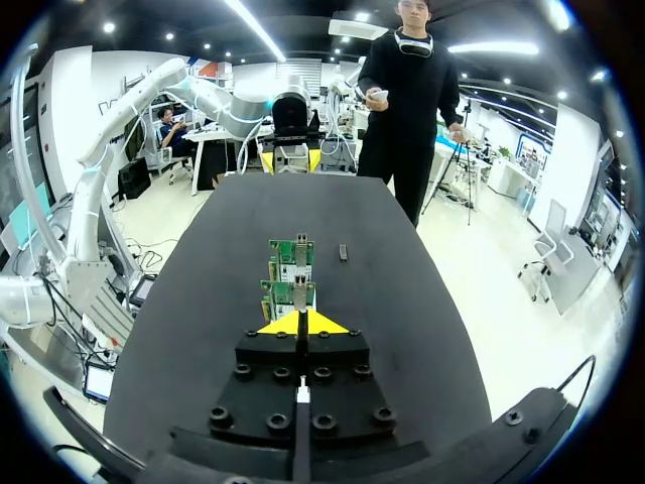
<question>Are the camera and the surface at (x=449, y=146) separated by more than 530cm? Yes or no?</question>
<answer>No</answer>
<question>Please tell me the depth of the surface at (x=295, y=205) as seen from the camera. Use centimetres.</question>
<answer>66.1cm</answer>
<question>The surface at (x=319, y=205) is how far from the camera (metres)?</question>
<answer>0.664m</answer>
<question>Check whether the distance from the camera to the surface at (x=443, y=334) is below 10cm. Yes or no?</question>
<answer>No</answer>
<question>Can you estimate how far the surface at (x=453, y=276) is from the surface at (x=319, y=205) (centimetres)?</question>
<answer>145.1cm</answer>
